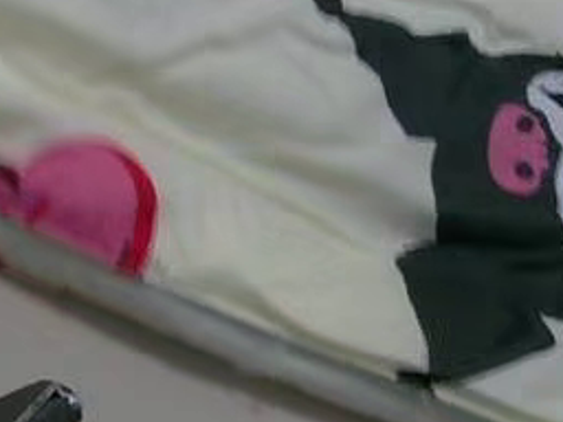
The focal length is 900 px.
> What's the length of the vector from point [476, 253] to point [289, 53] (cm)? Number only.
11.5
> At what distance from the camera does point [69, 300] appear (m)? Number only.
0.324
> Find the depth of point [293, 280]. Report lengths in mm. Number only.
331
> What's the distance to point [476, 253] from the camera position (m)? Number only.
0.383
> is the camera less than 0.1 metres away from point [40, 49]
nope
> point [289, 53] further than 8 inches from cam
yep
